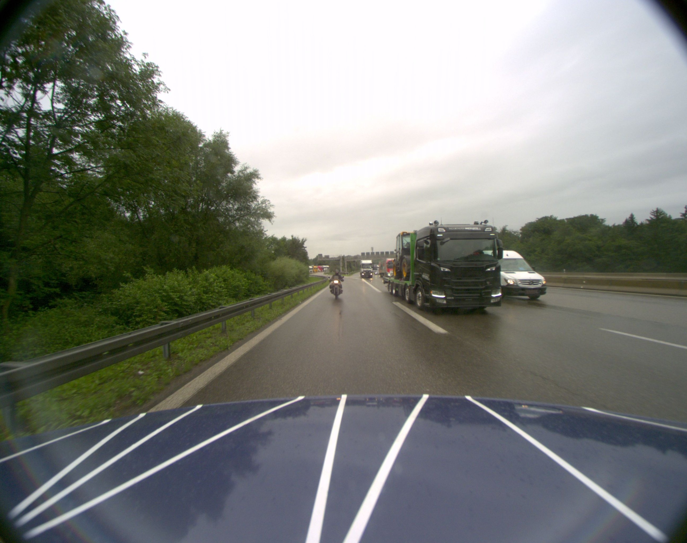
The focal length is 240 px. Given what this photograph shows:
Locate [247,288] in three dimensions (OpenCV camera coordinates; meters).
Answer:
(-7.58, 1.09, 18.80)

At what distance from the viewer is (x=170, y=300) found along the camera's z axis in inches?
456

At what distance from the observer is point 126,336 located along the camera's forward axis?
31.7 feet

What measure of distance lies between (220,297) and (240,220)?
30.2 ft

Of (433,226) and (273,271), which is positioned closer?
(433,226)

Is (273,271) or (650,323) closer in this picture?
(650,323)

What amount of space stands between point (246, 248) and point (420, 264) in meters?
15.2

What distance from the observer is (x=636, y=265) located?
71946 millimetres

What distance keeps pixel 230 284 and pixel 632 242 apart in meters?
115

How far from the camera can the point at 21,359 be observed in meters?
5.83

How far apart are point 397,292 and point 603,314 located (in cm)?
784

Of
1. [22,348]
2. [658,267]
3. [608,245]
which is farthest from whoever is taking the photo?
[608,245]

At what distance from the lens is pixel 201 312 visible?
1357 cm

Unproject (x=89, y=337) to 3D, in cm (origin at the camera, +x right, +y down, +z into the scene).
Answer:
(-819, 202, 772)

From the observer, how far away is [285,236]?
2617 inches

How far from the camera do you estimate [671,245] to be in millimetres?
67416

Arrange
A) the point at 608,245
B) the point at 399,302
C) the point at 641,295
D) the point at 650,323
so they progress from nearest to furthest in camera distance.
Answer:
the point at 650,323 → the point at 399,302 → the point at 641,295 → the point at 608,245

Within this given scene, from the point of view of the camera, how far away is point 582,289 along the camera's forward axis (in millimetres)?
18430

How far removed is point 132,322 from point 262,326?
660 centimetres

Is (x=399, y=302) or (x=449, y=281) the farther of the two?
(x=399, y=302)

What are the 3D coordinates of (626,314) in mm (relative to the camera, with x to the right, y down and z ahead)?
(9878, 1396, 8455)

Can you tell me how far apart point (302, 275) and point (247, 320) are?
102 ft

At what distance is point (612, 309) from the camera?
927 centimetres
